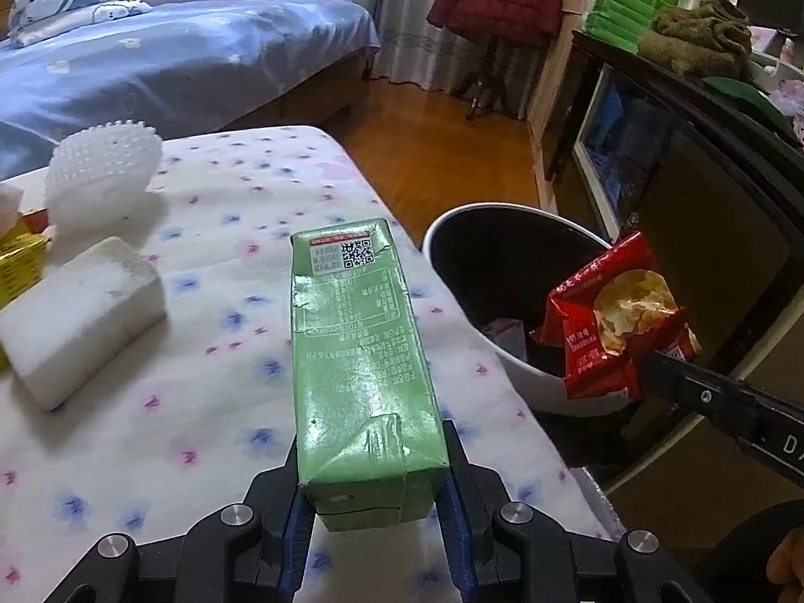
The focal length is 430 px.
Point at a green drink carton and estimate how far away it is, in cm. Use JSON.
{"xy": [371, 443], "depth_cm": 9.1}
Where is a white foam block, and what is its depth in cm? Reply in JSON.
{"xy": [104, 298], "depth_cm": 15.9}
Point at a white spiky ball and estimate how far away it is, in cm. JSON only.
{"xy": [100, 173], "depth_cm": 20.1}
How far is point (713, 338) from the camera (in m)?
0.332
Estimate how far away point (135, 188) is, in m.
0.221
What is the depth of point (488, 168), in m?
1.557
